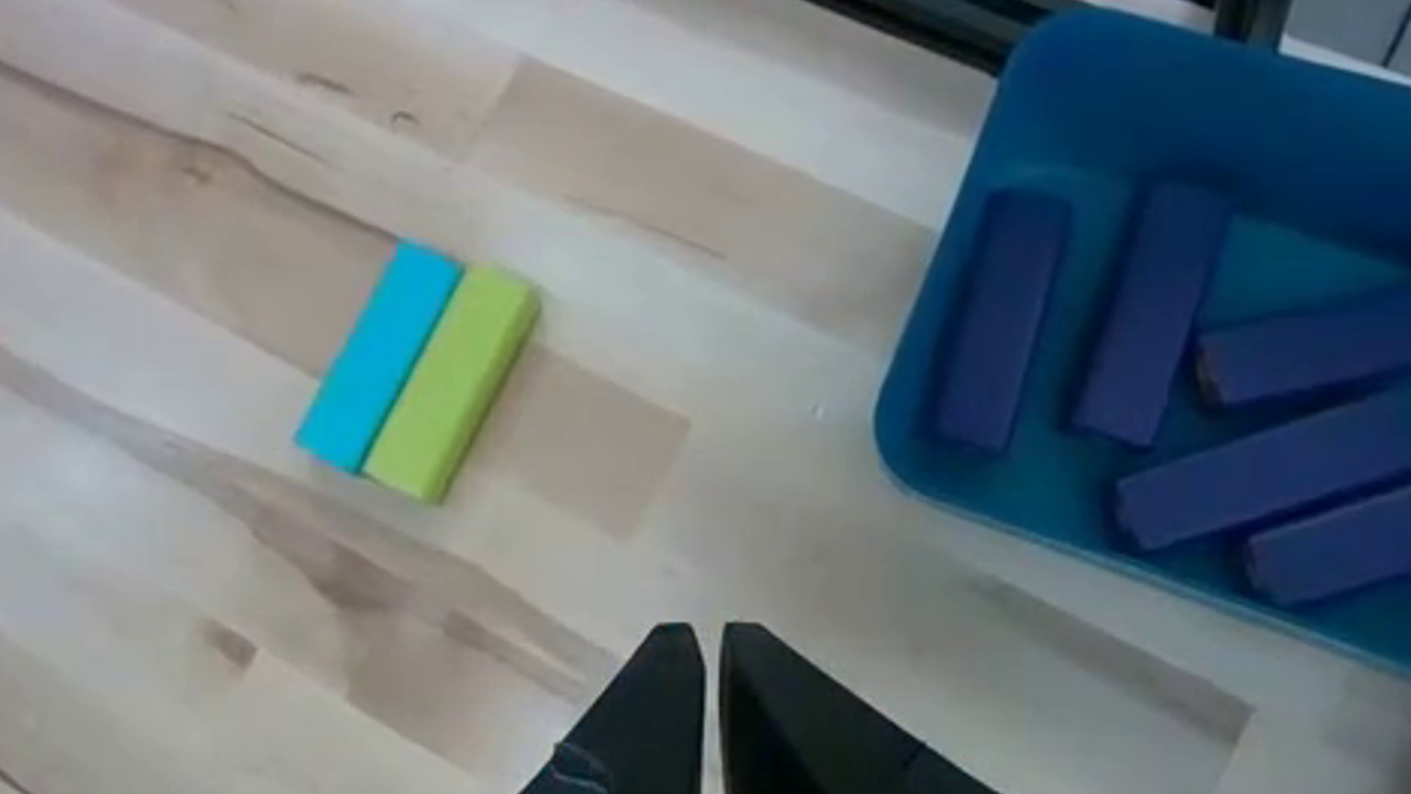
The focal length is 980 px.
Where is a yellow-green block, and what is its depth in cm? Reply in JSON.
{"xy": [434, 422], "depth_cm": 30.9}
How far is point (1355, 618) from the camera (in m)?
0.267
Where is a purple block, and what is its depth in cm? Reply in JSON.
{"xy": [1183, 224], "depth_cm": 27.5}
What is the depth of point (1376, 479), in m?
0.260
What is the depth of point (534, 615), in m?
0.312
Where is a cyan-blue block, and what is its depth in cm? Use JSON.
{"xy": [359, 389], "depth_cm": 31.6}
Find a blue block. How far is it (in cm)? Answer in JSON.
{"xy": [1382, 335], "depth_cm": 26.3}
